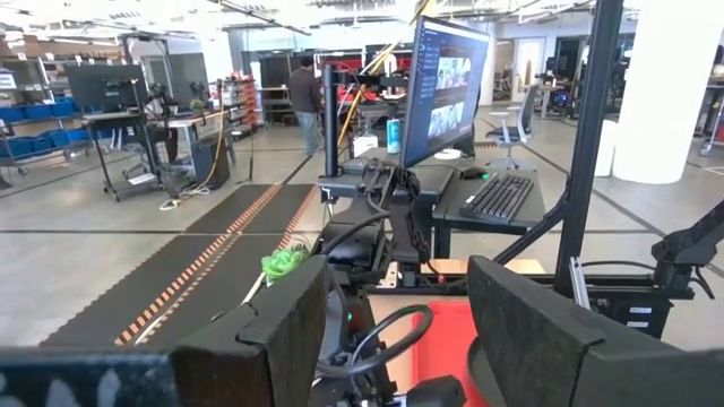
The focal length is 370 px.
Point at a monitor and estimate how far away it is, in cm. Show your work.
Pixel: (450, 45)
Edges: (432, 154), (454, 23)
Apparent span = √((454 - 432)² + (154 - 23)²) = 133 px
Real span ≈ 43.8 cm
Distance from the camera = focal length × real span / apparent span = 370 × 43.8 / 133 = 121.8 cm
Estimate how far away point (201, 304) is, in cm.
241.8
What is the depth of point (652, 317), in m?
0.847
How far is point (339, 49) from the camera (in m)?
5.789
